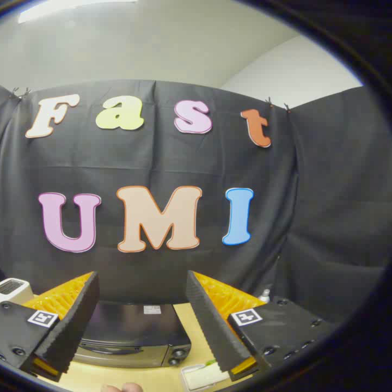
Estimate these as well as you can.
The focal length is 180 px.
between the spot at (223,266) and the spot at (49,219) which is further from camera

the spot at (223,266)

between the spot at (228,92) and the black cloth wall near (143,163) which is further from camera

the spot at (228,92)

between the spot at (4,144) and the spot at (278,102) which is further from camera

the spot at (278,102)

